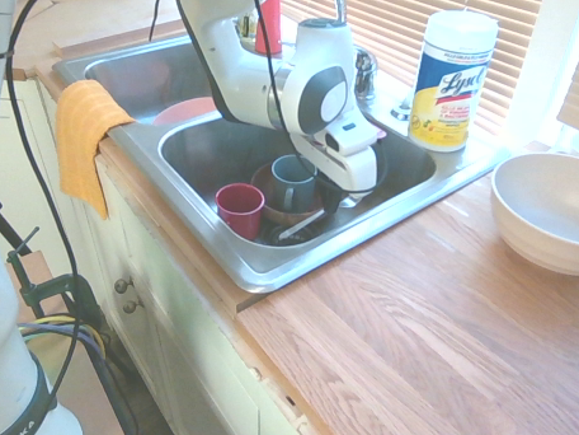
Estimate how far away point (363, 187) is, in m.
0.750
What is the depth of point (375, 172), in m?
0.748
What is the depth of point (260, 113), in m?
0.666
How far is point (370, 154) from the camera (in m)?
0.737
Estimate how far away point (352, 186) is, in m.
0.755
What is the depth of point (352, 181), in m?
0.743
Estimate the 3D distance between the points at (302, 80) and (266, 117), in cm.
7.2
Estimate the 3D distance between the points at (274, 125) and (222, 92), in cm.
8.4
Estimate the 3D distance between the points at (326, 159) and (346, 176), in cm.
5.2
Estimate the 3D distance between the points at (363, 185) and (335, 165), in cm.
5.8
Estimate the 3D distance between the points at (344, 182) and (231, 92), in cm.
23.0
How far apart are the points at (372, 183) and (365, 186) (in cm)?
1.4
